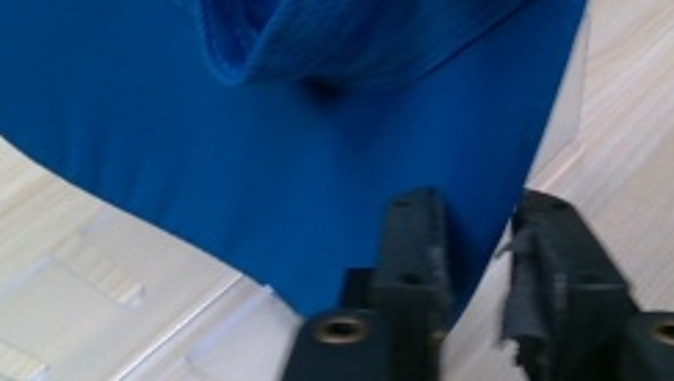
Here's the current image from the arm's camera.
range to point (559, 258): 81 mm
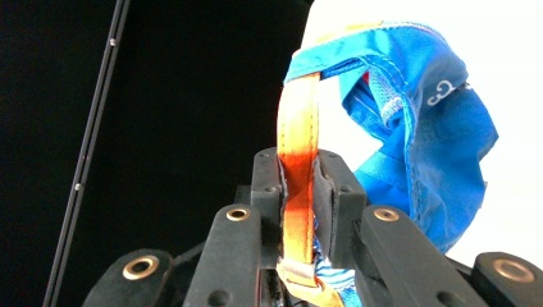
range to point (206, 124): 1171 mm
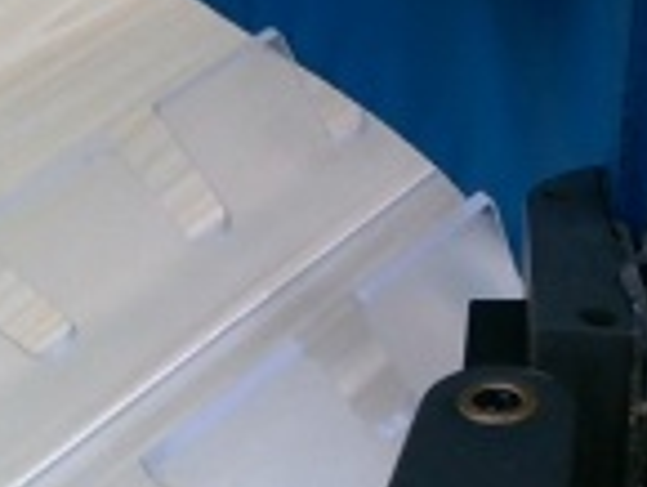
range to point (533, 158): 158 mm
